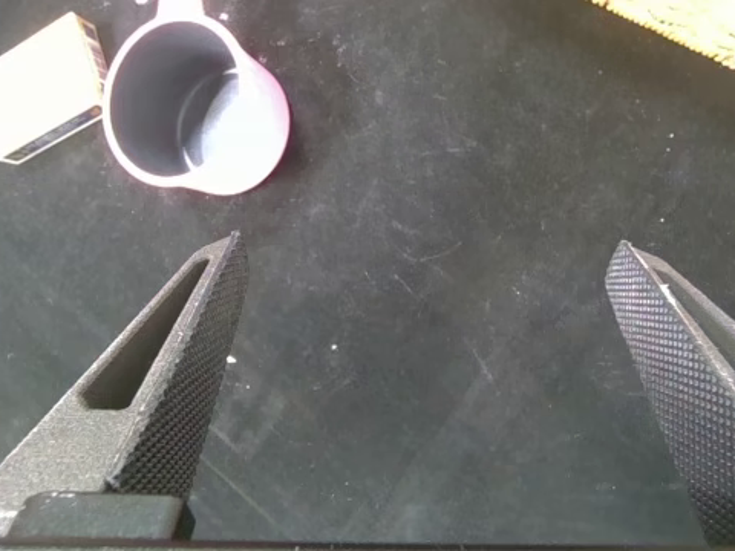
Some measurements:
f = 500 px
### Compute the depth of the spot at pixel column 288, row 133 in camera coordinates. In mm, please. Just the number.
294

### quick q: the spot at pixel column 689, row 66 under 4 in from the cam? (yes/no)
no

